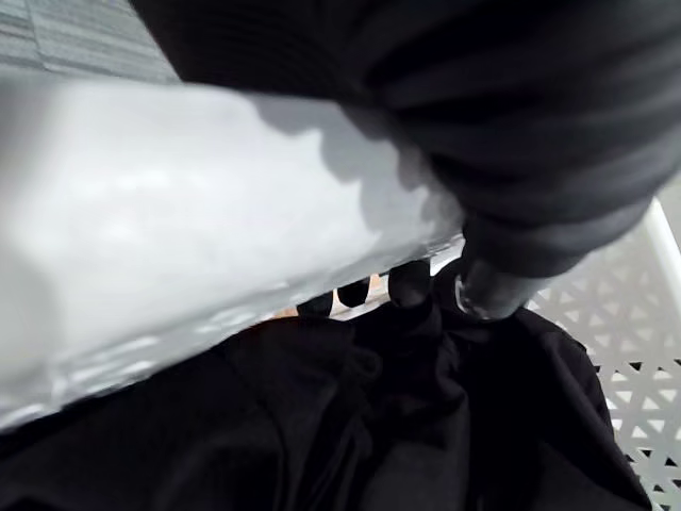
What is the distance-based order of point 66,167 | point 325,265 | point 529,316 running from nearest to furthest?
1. point 66,167
2. point 325,265
3. point 529,316

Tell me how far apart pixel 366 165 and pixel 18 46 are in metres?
0.791

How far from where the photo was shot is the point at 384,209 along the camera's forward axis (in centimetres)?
7.0

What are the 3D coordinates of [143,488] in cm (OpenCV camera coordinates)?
(-4.2, 4.5, 6.5)

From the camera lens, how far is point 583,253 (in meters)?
0.066

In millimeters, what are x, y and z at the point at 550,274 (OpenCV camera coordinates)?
(45, 2, 72)

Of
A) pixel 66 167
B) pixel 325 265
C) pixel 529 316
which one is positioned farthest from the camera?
pixel 529 316

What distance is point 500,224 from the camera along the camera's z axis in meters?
0.064

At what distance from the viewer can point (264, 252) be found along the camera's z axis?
60 millimetres

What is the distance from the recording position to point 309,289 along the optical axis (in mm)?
80

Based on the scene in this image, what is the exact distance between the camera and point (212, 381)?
0.084 meters

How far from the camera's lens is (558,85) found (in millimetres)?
44

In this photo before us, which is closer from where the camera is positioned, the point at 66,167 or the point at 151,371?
the point at 66,167

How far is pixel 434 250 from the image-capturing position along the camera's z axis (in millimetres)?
103

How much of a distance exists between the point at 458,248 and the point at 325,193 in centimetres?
6.5

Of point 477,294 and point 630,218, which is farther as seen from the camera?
point 477,294

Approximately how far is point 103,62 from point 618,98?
85.2 centimetres

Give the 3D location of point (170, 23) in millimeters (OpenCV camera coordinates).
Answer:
(-35, -47, 62)

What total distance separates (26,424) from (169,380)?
0.026 m

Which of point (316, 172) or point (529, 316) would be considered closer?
point (316, 172)

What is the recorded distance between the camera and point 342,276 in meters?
0.085
